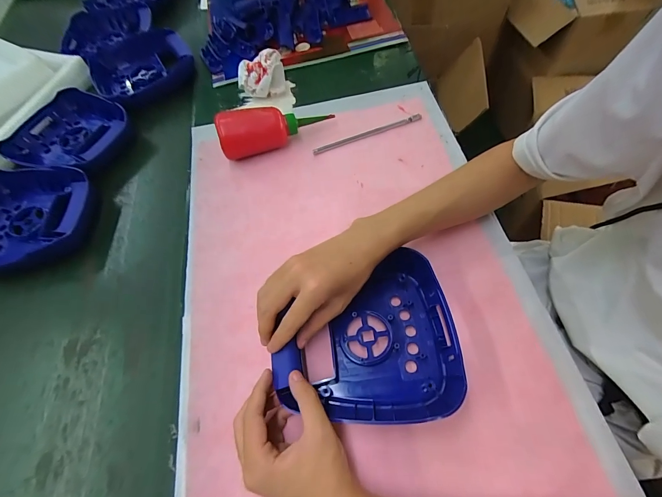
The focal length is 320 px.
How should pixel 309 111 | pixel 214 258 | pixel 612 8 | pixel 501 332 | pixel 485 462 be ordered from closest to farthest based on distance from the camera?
pixel 485 462 < pixel 501 332 < pixel 214 258 < pixel 309 111 < pixel 612 8

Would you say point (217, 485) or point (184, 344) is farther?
point (184, 344)

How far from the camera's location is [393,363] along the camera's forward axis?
13.03 inches

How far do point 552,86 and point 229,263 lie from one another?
52.45 inches

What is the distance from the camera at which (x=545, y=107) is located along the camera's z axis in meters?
1.175

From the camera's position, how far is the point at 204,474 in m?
0.301

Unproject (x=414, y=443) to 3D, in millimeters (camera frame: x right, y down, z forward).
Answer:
(80, 185, 305)

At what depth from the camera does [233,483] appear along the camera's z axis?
0.299 meters

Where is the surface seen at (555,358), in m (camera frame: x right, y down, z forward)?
(0.225, 0.110, 0.322)

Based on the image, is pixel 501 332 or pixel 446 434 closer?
pixel 446 434

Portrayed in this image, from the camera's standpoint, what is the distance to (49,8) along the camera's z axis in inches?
33.14

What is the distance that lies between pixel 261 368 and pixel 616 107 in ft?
1.335

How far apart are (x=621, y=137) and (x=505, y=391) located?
0.825ft

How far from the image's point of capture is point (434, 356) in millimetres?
329

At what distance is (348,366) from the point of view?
1.091 ft

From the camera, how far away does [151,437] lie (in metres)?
0.333

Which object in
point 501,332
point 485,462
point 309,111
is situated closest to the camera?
point 485,462

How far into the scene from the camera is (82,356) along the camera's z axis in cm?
38.0

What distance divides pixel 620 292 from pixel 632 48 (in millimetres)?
252

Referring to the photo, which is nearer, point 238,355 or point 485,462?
point 485,462

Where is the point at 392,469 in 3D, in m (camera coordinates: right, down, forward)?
(0.056, 0.201, 0.292)

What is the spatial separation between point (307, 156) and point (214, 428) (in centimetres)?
36.4

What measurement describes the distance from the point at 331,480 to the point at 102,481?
0.798 ft
